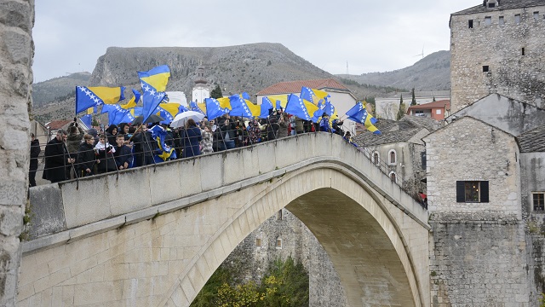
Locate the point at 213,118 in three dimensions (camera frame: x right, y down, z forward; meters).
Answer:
(-1.34, -0.78, 13.61)

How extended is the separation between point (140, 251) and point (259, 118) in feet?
23.4

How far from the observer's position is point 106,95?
34.9 ft

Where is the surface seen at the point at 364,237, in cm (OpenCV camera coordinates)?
(320, 291, 2078)

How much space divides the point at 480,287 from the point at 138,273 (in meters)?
15.2

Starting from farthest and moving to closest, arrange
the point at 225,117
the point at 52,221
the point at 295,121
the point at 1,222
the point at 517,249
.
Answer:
1. the point at 517,249
2. the point at 295,121
3. the point at 225,117
4. the point at 52,221
5. the point at 1,222

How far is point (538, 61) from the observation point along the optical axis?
31750 millimetres

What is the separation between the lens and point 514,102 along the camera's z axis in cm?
2806

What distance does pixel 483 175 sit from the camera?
20859 millimetres

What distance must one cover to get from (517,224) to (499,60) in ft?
48.0

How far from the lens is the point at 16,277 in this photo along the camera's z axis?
4320 millimetres

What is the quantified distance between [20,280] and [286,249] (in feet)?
98.5

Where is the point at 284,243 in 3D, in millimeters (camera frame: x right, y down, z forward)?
(745, 5418, 36156)

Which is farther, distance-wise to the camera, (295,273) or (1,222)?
(295,273)

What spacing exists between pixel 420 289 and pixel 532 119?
11.4m

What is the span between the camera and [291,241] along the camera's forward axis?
35906mm

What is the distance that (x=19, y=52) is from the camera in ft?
14.3

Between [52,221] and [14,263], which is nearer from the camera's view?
[14,263]

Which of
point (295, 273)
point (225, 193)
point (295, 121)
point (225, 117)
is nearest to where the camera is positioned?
point (225, 193)

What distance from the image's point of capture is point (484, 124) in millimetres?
20875

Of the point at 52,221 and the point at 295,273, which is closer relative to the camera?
the point at 52,221

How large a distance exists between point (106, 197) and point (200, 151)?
11.3 feet

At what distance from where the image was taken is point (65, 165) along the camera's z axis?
7.48 m
